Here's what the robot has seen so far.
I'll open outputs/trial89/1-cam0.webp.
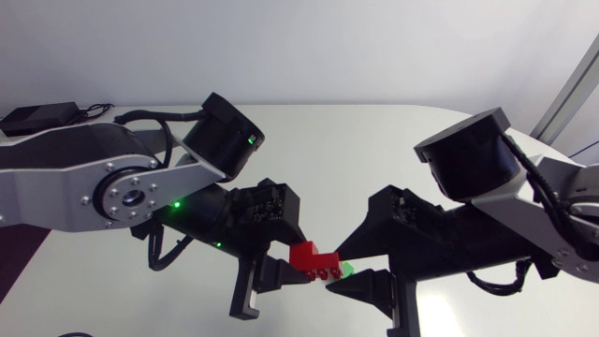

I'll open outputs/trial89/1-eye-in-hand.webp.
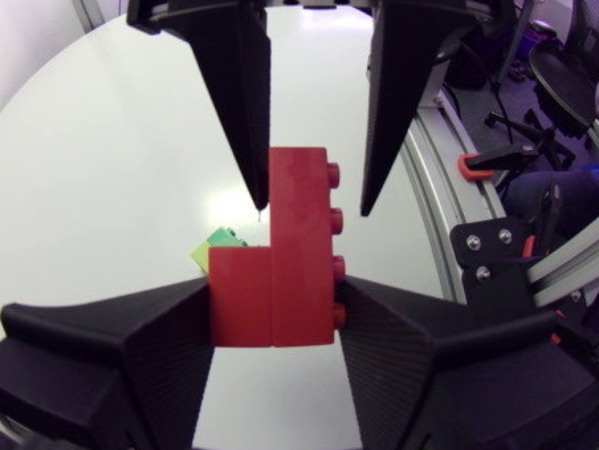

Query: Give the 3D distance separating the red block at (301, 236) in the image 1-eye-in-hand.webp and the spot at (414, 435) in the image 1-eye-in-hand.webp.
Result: 5.9 cm
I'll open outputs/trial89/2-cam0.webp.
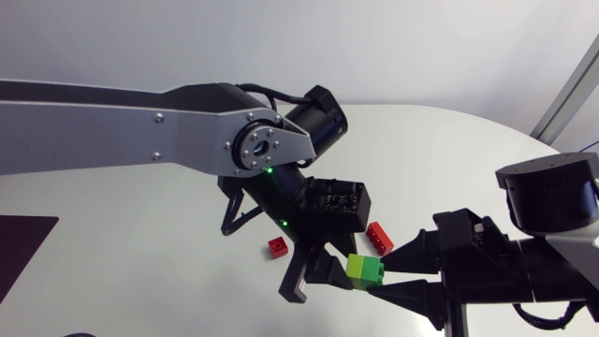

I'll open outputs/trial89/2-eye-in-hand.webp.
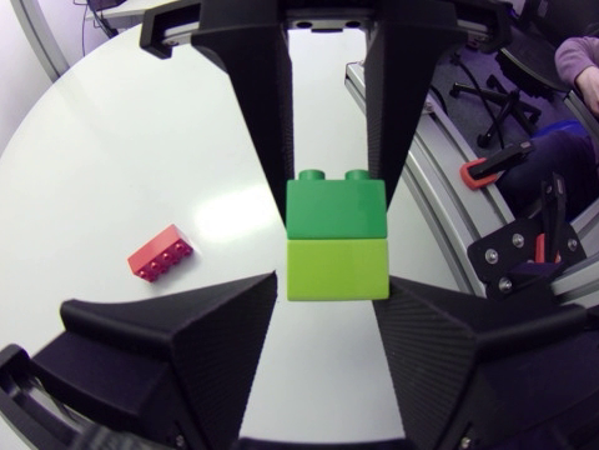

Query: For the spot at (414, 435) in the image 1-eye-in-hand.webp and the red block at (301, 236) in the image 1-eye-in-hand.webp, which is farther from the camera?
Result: the red block at (301, 236) in the image 1-eye-in-hand.webp
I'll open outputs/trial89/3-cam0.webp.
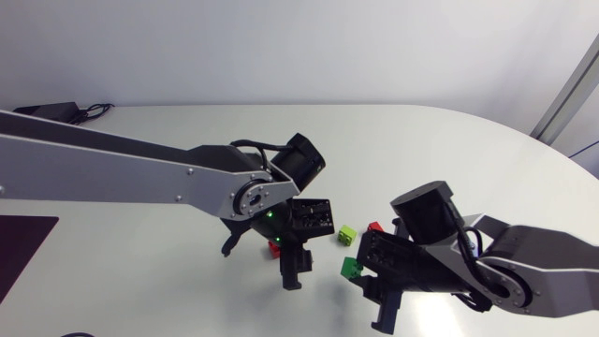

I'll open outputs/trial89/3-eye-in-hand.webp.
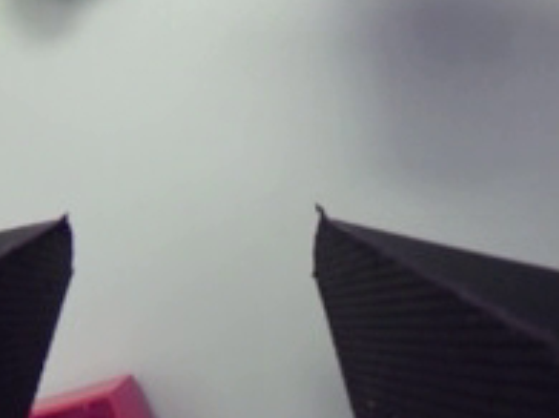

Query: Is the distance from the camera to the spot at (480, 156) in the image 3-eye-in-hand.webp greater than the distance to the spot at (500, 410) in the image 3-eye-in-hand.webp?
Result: yes
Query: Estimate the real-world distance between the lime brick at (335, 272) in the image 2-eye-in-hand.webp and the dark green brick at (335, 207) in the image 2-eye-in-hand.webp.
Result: 2.0 cm
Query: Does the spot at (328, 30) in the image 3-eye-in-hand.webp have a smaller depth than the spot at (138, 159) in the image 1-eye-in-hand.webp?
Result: yes
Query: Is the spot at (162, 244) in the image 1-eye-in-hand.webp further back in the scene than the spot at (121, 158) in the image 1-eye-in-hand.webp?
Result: no
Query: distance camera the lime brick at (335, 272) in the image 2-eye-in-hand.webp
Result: 8.8 cm
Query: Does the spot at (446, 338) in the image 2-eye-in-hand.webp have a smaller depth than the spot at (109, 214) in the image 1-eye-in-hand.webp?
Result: yes
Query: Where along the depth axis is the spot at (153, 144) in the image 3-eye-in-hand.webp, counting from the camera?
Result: 16.8 cm
